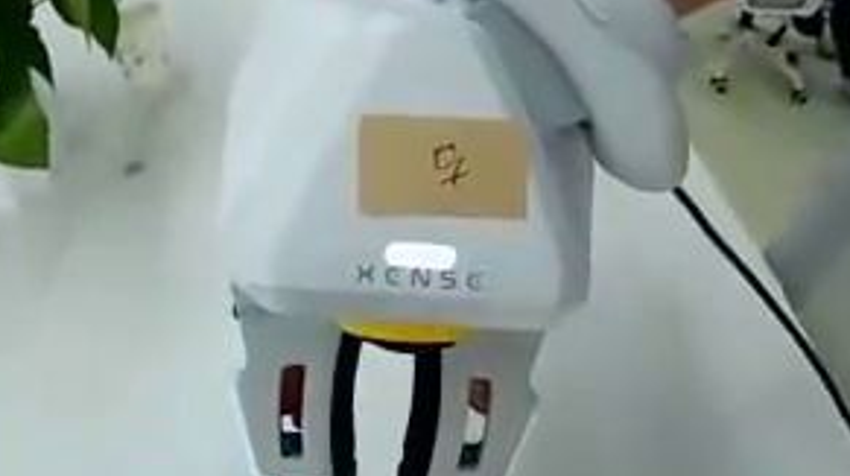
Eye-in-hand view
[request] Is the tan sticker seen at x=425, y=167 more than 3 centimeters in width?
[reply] no
